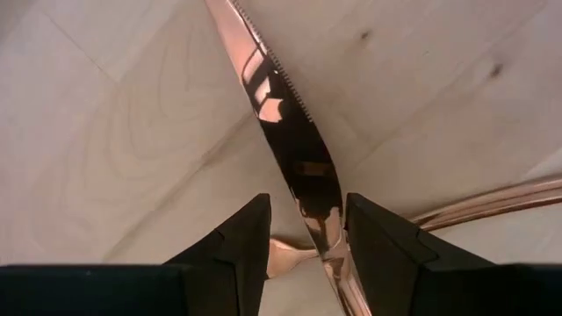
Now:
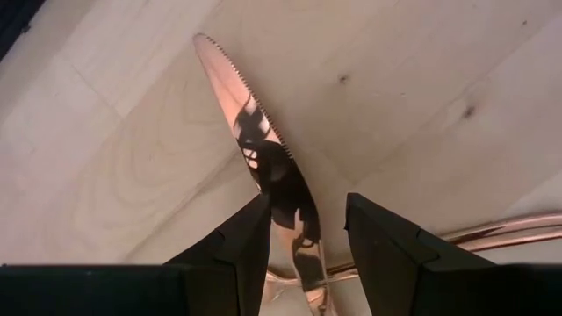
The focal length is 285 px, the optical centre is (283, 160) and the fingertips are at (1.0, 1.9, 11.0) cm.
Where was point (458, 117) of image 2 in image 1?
[485, 76]
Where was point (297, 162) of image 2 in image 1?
[316, 124]
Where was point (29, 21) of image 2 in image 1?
out of view
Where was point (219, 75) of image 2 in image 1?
[230, 28]
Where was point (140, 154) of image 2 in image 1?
[138, 122]
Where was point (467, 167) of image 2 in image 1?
[490, 130]
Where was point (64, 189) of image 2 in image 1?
[52, 164]
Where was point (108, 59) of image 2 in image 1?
[96, 12]
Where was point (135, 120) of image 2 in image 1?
[131, 84]
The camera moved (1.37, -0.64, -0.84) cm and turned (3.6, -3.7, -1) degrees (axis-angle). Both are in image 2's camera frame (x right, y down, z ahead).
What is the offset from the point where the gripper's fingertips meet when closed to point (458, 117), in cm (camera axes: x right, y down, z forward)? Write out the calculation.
Match in image 1: (485, 76)
Lens distortion: small
With the camera's turn undone = (485, 76) rotated by (-3.6, 3.7, 1) degrees = (512, 95)
Disparity in x = 512 - 458 = 54 px
Pixels from centre = 512 - 283 = 229 px
Depth = (focal length * move right - pixels from centre * move ahead) / disparity = (285 * 1.37 - 229 * (-0.84)) / 54 = (390.45 - (-192.36)) / 54 = 582.81 / 54 = 10.8 cm
Right of the camera = (x - centre x) * depth / focal length = (458 - 283) * 10.8 / 285 = 6.6 cm
Down from the camera = (y - centre y) * depth / focal length = (117 - 160) * 10.8 / 285 = -1.6 cm
From the fingertips = (right, down, depth) - fingertips = (6.6, -1.6, 10.8) - (1.0, 1.9, 11.0) = (5.6, -3.5, -0.2) cm
Is that point where the fingertips would close? no
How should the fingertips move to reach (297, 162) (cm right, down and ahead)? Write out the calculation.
Match in image 1: (316, 124)
Lens distortion: small
With the camera's turn undone = (316, 124) rotated by (-3.6, 3.7, 1) degrees = (335, 143)
Disparity in x = 335 - 297 = 38 px
Pixels from centre = 335 - 283 = 52 px
Depth = (focal length * move right - pixels from centre * move ahead) / disparity = (285 * 1.37 - 52 * (-0.84)) / 38 = (390.45 - (-43.68)) / 38 = 434.13 / 38 = 11.4 cm
Right of the camera = (x - centre x) * depth / focal length = (297 - 283) * 11.4 / 285 = 0.6 cm
Down from the camera = (y - centre y) * depth / focal length = (162 - 160) * 11.4 / 285 = 0.1 cm
From the fingertips = (right, down, depth) - fingertips = (0.6, 0.1, 11.4) - (1.0, 1.9, 11.0) = (-0.4, -1.8, 0.4) cm
Is that point where the fingertips would close? maybe
